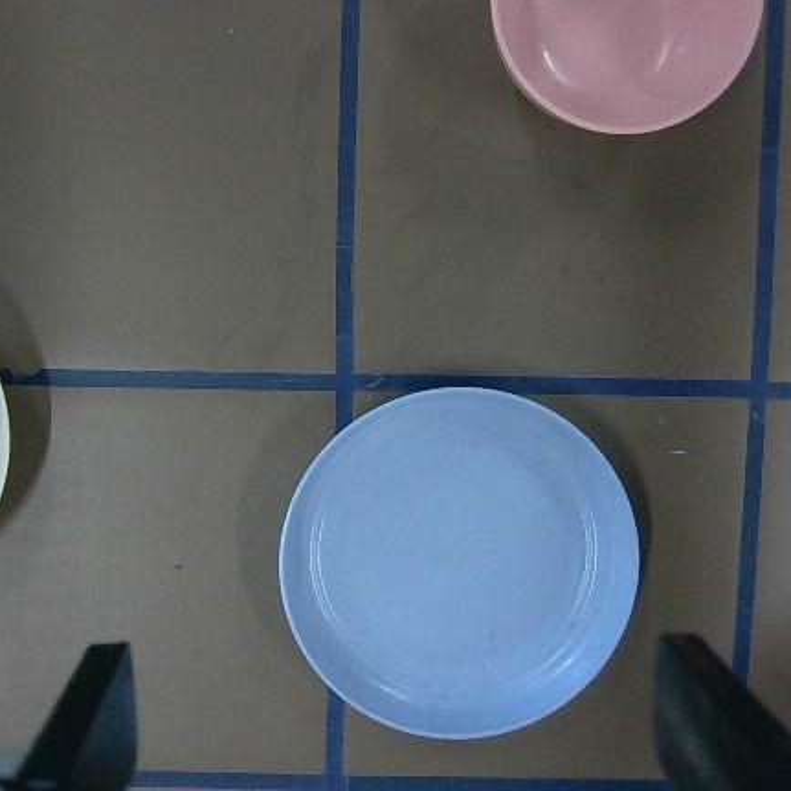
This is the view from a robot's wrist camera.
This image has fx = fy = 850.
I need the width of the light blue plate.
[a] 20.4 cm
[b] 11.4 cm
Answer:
a
